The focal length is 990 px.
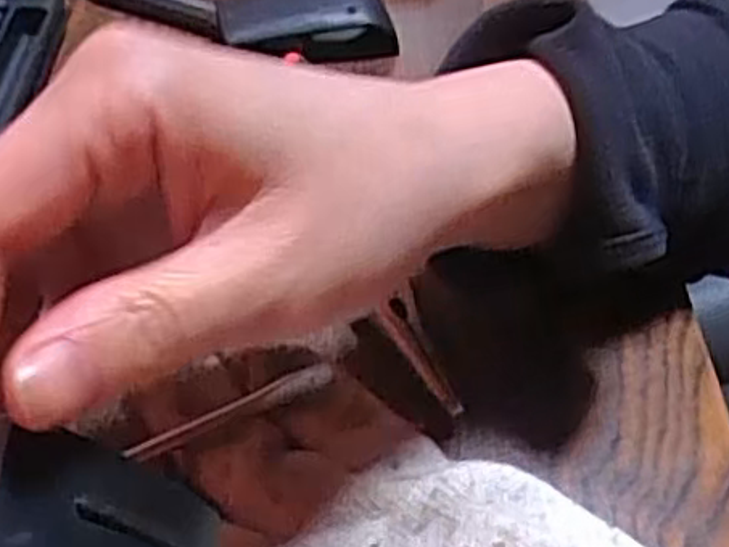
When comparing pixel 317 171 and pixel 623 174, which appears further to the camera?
pixel 623 174

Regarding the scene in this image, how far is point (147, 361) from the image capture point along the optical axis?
0.157 m

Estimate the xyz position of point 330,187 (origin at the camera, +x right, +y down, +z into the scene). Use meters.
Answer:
(-0.006, -0.016, 0.182)

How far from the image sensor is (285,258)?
0.576 feet

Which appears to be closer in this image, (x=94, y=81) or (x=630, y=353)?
(x=94, y=81)

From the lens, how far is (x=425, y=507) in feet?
0.766

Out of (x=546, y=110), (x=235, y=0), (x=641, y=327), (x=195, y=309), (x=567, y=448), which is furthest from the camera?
(x=235, y=0)

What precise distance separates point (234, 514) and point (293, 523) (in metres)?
0.014

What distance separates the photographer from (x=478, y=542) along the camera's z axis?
22.5 centimetres

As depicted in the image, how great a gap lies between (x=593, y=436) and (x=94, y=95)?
16.8cm

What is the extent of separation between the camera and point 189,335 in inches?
6.36

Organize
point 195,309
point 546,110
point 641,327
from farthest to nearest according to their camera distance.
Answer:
point 641,327
point 546,110
point 195,309

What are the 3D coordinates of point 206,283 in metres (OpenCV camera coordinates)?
(-0.026, 0.002, 0.166)

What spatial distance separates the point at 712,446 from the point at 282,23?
0.710ft

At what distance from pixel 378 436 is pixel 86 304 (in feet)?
0.368

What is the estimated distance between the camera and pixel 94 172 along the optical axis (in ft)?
0.546

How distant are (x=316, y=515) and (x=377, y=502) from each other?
0.048 ft

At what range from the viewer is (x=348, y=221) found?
0.601ft

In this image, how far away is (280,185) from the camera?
0.584 feet

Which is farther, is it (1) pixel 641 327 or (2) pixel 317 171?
(1) pixel 641 327

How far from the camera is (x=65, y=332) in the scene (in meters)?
0.152

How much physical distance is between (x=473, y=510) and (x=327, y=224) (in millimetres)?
89

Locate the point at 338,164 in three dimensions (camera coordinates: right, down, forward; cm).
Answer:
(-0.5, -2.0, 18.4)
